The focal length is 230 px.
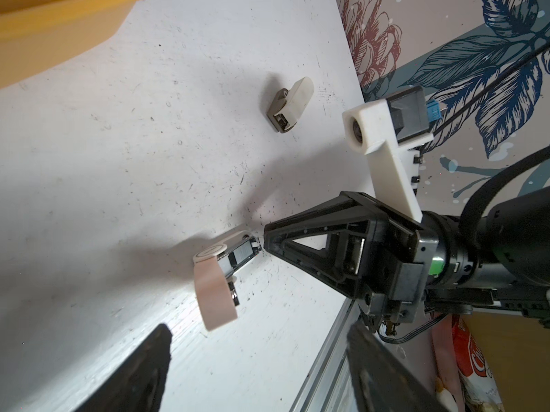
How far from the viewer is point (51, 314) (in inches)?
4.26

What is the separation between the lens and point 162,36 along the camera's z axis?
0.586 feet

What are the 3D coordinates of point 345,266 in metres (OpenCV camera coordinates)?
(0.053, 0.044, 0.186)

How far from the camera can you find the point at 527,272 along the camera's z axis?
0.525 ft

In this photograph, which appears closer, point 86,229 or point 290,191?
point 86,229

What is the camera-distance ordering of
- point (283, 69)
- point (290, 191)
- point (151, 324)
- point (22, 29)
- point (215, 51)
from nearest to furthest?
point (22, 29)
point (151, 324)
point (215, 51)
point (290, 191)
point (283, 69)

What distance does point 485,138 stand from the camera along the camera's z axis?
53.9 centimetres

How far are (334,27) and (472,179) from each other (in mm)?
457

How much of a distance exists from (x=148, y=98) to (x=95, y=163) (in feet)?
0.20

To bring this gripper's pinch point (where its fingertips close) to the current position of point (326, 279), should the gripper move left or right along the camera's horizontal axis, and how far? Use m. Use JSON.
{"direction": "right", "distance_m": 0.048}

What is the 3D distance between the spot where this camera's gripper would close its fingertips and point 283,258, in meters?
0.10

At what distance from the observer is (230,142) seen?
0.719 ft

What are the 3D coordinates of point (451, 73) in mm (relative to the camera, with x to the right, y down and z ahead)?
(382, -272, 531)

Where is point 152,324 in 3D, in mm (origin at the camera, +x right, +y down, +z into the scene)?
(-78, 70, 143)

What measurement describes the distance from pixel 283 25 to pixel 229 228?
0.31 m

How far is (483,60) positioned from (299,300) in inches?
23.31

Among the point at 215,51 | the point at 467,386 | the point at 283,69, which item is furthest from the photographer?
the point at 467,386

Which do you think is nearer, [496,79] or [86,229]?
[86,229]

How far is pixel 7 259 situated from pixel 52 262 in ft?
0.05

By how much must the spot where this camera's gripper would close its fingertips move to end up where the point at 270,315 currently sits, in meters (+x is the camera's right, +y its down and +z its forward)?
(0.003, 0.050, 0.131)

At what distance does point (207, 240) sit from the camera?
0.18 meters

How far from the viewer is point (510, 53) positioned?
1.555ft

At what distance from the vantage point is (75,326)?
0.12 metres

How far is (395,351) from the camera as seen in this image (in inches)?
17.93

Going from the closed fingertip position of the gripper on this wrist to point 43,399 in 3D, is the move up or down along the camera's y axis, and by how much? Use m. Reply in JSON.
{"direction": "down", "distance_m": 0.036}

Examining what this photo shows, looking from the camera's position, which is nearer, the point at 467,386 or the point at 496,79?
the point at 496,79

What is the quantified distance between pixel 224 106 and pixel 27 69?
0.467ft
